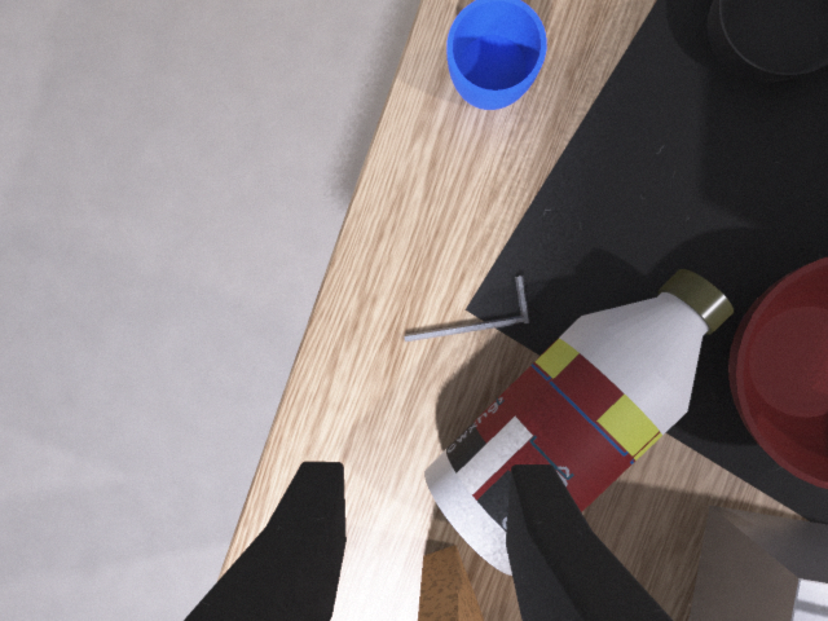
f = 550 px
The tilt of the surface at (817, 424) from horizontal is 40 degrees.
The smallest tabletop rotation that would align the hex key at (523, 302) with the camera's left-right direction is 9 degrees.
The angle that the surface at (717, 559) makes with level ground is 90 degrees.
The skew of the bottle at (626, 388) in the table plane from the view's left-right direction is 45 degrees.
